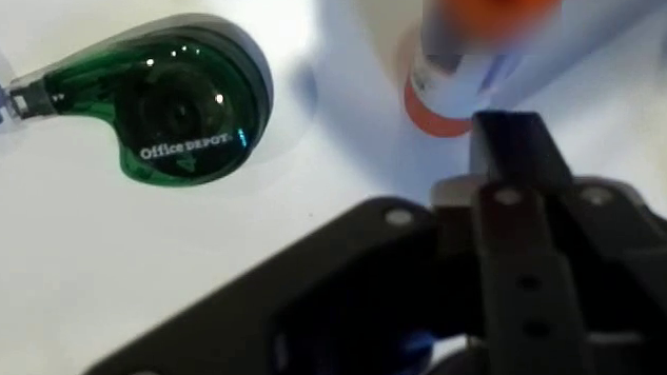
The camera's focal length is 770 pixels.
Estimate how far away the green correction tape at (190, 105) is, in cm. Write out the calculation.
True size ≈ 5.3 cm
Edge pixels: (118, 33), (175, 186)
Size in pixels = sqrt((175 - 118)^2 + (186 - 33)^2) = 163 px
Depth = focal length * true size / size in pixels = 770 * 5.3 / 163 = 25.0 cm
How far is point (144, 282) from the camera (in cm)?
28.2
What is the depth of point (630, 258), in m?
0.103
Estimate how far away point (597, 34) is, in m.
0.263
